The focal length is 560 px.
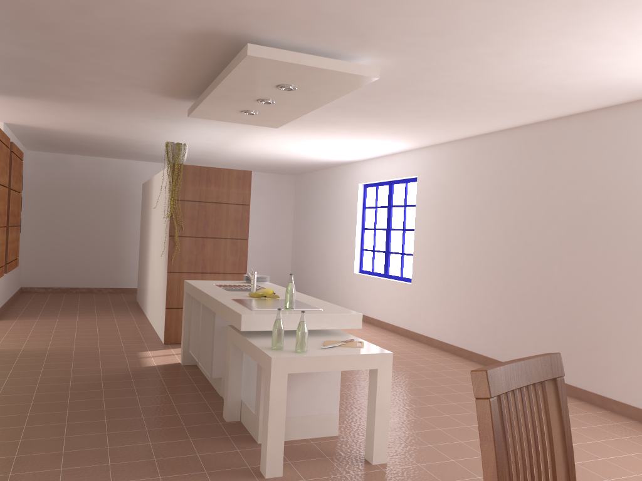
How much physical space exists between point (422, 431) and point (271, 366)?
1436 mm

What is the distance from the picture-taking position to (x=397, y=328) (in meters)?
7.61

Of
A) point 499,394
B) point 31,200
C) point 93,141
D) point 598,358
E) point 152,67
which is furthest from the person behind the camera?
point 31,200

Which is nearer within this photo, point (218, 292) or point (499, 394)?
point (499, 394)

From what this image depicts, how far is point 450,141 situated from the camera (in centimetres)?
668

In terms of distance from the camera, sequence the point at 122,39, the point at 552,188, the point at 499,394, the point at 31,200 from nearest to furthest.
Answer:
1. the point at 499,394
2. the point at 122,39
3. the point at 552,188
4. the point at 31,200

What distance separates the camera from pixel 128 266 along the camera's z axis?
10.4m

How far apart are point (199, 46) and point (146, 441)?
99.2 inches

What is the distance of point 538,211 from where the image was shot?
533cm

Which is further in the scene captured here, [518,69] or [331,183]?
[331,183]

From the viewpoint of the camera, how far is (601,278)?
15.3 feet

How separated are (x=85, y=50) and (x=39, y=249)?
7.03m

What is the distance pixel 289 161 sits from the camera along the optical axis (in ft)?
30.6

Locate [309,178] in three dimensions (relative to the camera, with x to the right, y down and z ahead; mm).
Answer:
(-228, -1214, 10930)

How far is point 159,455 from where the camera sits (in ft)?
10.4

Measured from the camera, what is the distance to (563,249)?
16.5ft

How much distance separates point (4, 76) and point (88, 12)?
6.69 ft

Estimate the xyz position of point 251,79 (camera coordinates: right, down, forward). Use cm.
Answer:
(-48, -112, 386)

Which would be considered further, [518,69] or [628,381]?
[628,381]

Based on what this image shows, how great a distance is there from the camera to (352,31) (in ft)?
10.6

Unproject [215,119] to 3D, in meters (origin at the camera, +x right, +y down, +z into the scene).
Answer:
(-1.02, -1.17, 5.34)

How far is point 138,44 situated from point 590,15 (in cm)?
271

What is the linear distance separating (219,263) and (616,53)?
14.5ft
